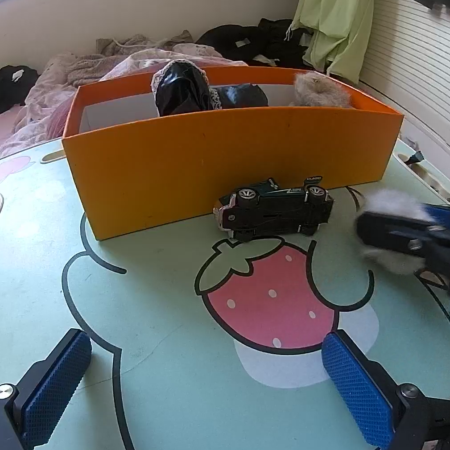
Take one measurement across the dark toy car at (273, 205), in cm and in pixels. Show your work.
Real span ≈ 3.4 cm
Opposite edges: (271, 178), (276, 235)
Span in the image = √((276 − 271)² + (235 − 178)²) = 57 px
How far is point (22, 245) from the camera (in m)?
0.157
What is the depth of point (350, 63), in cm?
74.3
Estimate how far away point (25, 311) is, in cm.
12.5
